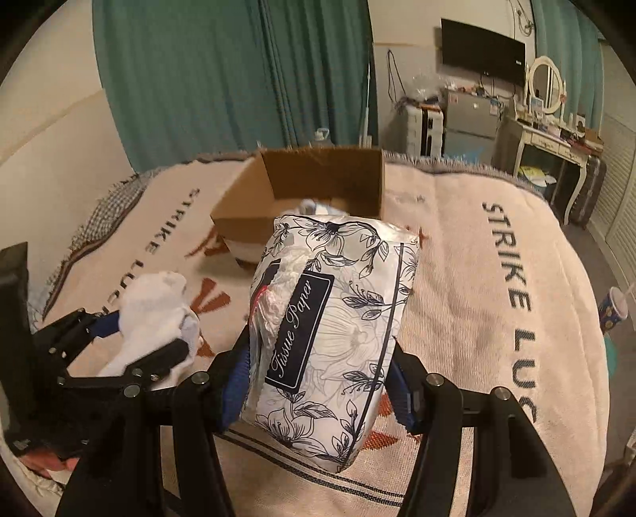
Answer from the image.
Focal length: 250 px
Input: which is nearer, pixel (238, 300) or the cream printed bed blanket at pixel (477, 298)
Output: cream printed bed blanket at pixel (477, 298)
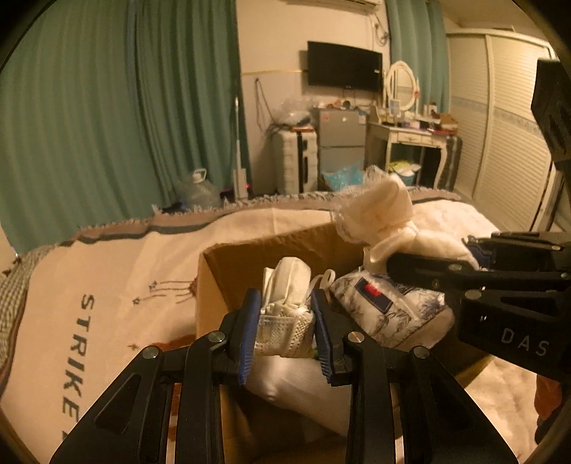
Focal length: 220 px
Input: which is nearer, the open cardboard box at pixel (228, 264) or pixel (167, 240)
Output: open cardboard box at pixel (228, 264)
